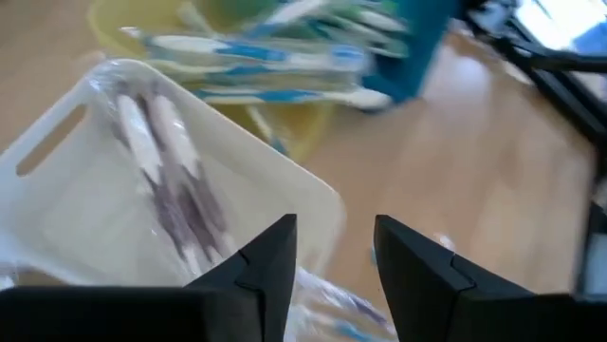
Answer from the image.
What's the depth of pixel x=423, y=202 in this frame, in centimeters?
37 centimeters
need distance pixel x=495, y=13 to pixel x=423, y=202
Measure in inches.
14 inches
